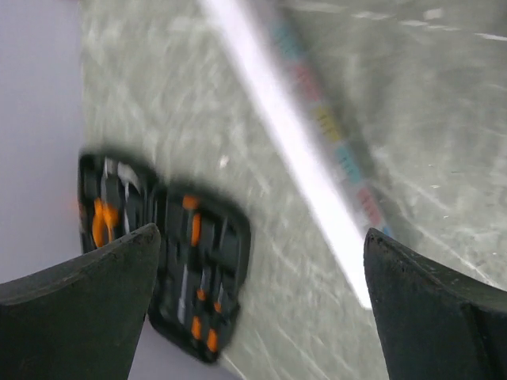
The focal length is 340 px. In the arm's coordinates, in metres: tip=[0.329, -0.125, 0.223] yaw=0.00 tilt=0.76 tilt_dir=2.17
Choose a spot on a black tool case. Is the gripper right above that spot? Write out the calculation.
Black tool case: pixel (203, 270)
Going straight down, the gripper lands at: (375, 157)
Gap right in the picture: about -0.211 m
Gap up in the picture: about -0.170 m
Picture right, in the arm's axes = (cos(yaw), sin(yaw)) = (cos(0.00), sin(0.00)) = (1.000, 0.000)
Picture up, in the arm's axes = (-sin(yaw), cos(yaw)) = (0.000, 1.000)
Move = gap right * picture right + gap up * picture up = -0.211 * (1.000, 0.000) + (-0.170) * (0.000, 1.000) = (-0.211, -0.170) m
New position = tip + move = (0.329, -0.125) + (-0.211, -0.170) = (0.118, -0.295) m
Distance to move = sqrt((-0.211)^2 + (-0.170)^2) = 0.271 m
Lined up (within 0.02 m)? 0.271 >= 0.02, so no
